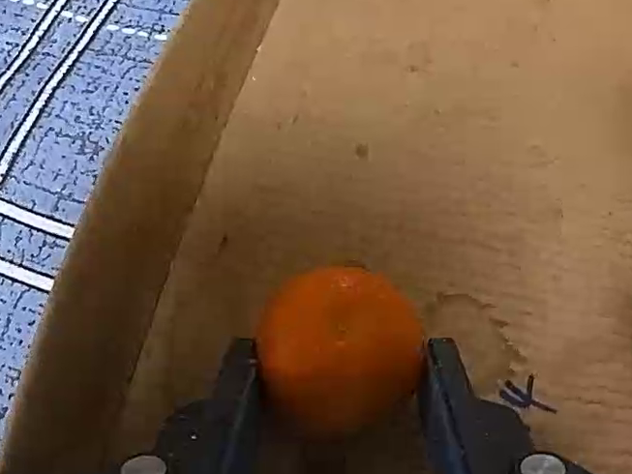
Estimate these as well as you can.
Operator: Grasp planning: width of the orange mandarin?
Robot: 3 cm.
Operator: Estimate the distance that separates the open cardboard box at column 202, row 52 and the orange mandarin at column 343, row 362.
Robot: 8 cm.
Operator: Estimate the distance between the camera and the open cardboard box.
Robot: 14 cm.
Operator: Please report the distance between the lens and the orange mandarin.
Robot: 10 cm.
